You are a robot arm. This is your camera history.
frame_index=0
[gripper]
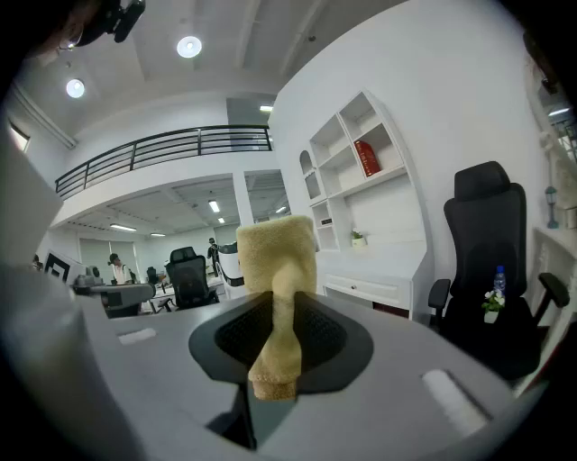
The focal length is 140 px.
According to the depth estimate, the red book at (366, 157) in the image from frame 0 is 0.81 m from the camera.
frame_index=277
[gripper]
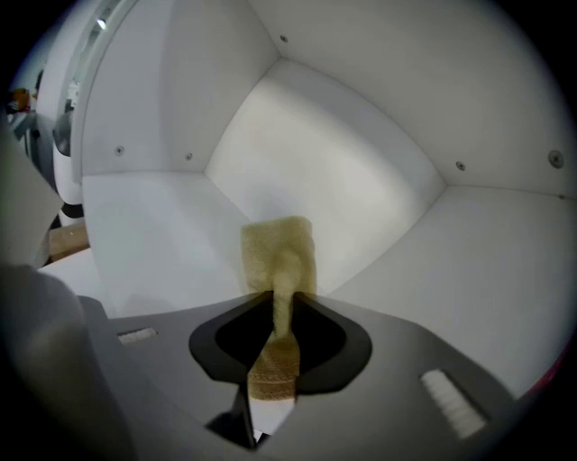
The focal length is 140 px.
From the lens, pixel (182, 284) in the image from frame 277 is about 0.12 m away.
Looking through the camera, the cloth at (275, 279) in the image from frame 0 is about 0.11 m away.
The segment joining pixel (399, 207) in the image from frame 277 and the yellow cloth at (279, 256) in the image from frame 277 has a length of 0.20 m.
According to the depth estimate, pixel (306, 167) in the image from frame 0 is 1.37 m from the camera.
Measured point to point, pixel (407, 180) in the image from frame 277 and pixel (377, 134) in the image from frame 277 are 0.08 m apart.
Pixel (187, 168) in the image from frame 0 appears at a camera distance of 2.05 m.
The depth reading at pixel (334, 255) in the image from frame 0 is 1.12 m.
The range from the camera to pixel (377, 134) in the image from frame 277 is 0.16 m.
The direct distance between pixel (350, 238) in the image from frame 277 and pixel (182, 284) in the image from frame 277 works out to 0.24 m.
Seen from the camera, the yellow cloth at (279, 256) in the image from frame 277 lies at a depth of 0.11 m.
